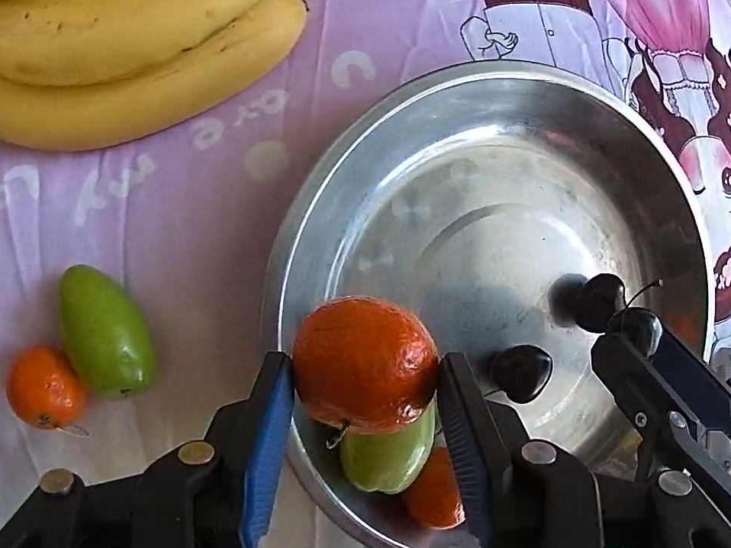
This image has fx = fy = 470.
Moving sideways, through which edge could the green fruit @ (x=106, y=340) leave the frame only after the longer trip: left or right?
right
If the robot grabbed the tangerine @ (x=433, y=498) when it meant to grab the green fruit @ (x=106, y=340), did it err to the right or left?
right
